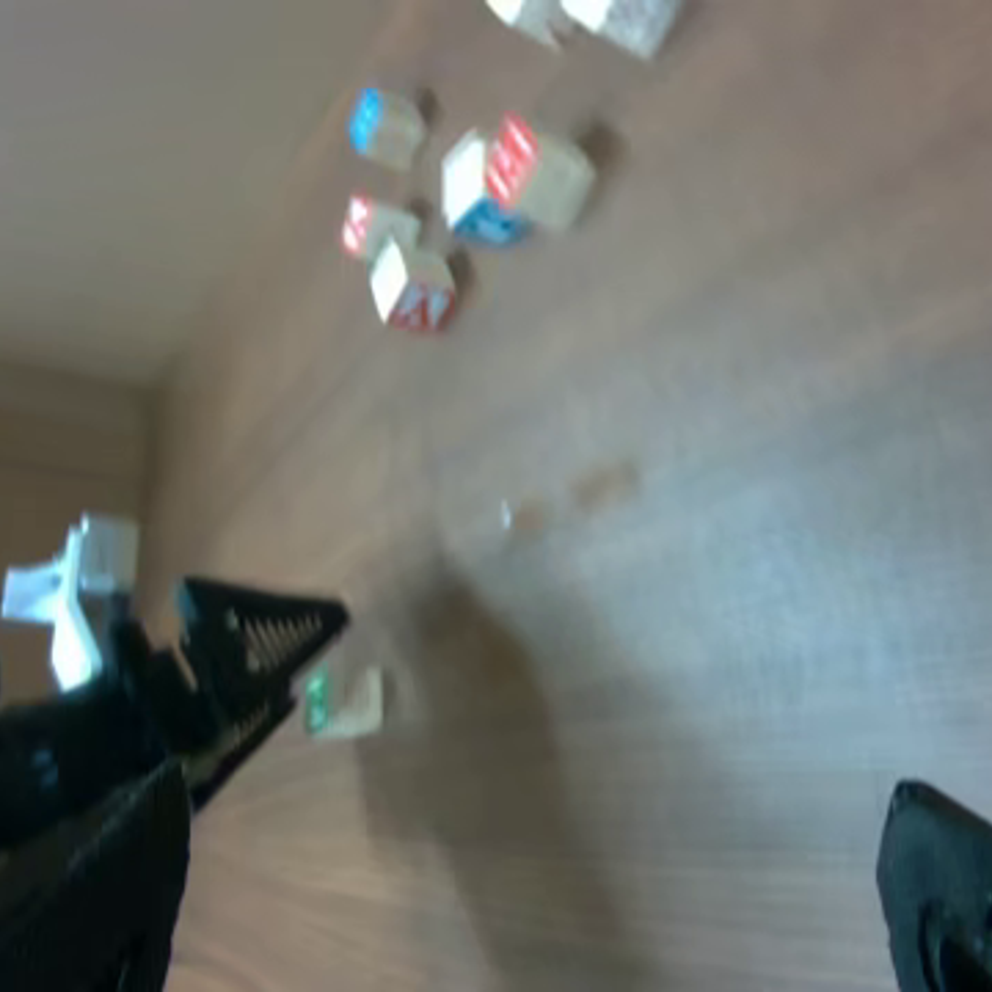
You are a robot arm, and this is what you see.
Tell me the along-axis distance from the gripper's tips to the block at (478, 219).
About 13.3 in

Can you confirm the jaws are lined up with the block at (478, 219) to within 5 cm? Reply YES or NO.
YES

